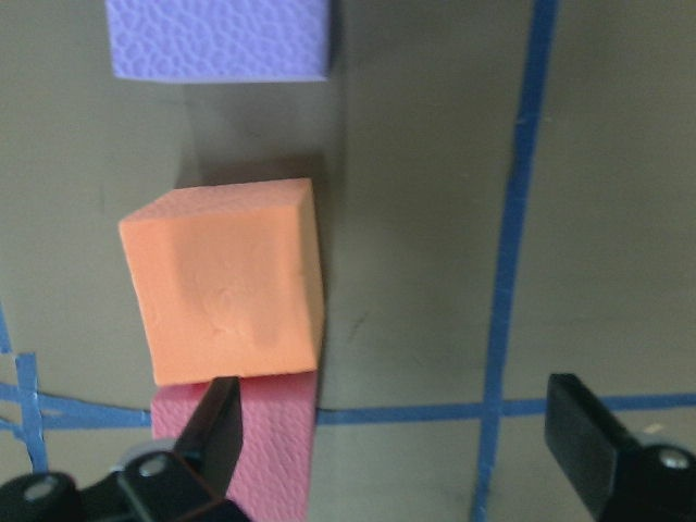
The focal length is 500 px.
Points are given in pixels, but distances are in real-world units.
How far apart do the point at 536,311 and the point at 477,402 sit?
2.23 inches

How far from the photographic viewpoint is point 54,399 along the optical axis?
0.817 ft

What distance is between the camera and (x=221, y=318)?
18.0 centimetres

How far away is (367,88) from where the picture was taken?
210 millimetres

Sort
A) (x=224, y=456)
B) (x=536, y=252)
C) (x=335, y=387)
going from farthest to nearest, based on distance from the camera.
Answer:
(x=335, y=387) > (x=536, y=252) > (x=224, y=456)

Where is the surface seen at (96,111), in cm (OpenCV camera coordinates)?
(-10.6, -6.3, 21.0)

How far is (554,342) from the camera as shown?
25.1 cm

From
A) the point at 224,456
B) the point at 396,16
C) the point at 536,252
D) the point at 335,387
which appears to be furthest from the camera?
the point at 335,387

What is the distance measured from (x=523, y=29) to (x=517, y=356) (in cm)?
15.0

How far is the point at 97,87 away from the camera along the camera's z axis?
0.207 metres

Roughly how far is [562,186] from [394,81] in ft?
0.292

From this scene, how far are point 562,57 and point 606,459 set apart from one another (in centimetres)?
16.6

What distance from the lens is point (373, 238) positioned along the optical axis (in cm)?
23.1

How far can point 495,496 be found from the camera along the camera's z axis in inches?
10.98

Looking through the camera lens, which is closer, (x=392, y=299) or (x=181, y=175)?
(x=181, y=175)

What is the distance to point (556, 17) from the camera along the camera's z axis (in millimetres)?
204

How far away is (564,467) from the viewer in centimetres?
12.9

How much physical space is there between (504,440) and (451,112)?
0.565ft

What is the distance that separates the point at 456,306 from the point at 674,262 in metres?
0.105

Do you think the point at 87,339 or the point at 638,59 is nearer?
the point at 638,59

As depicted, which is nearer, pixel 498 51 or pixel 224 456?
pixel 224 456

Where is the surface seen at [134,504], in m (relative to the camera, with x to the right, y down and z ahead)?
(-0.038, 0.043, 0.089)

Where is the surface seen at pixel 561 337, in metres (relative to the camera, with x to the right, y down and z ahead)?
(0.105, 0.037, 0.250)
